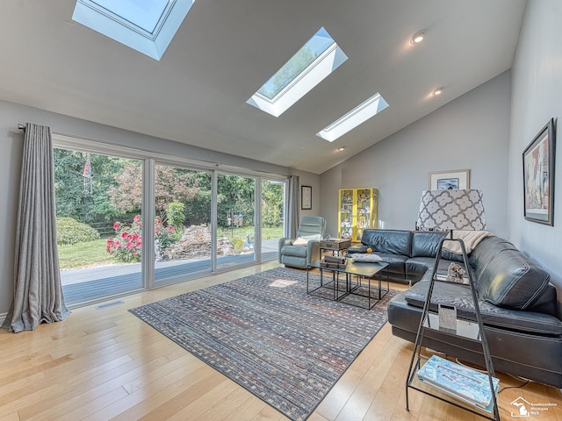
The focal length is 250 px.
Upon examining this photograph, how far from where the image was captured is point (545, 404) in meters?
1.52

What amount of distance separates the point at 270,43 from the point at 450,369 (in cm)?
309

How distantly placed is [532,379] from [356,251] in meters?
2.79

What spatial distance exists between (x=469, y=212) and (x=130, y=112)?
3595 millimetres

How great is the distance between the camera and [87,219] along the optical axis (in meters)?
3.18

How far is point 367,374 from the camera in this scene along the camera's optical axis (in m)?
1.83

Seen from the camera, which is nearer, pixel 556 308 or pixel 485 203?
pixel 556 308

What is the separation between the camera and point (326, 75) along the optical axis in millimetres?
3258

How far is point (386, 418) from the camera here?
1431mm

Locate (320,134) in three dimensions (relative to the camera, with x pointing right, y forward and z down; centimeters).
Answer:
(76, 491, -148)

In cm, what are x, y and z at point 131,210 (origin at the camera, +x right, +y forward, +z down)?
(-209, 352, 1)

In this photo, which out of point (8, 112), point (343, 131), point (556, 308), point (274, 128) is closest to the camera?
point (556, 308)

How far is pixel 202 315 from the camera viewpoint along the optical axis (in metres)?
2.77

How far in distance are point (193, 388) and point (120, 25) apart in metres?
3.00

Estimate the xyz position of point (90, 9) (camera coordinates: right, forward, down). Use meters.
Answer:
(-1.56, 2.06, -1.65)

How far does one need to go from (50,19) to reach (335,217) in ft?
20.2

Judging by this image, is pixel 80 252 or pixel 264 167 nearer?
pixel 80 252

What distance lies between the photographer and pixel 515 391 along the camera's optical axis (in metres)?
1.63

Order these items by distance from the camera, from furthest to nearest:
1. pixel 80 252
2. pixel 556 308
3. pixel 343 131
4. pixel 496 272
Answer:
1. pixel 343 131
2. pixel 80 252
3. pixel 496 272
4. pixel 556 308

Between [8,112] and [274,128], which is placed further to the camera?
[274,128]

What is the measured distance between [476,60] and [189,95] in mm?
4300

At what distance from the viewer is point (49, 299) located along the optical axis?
265cm

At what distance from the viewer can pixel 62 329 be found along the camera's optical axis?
98.3 inches
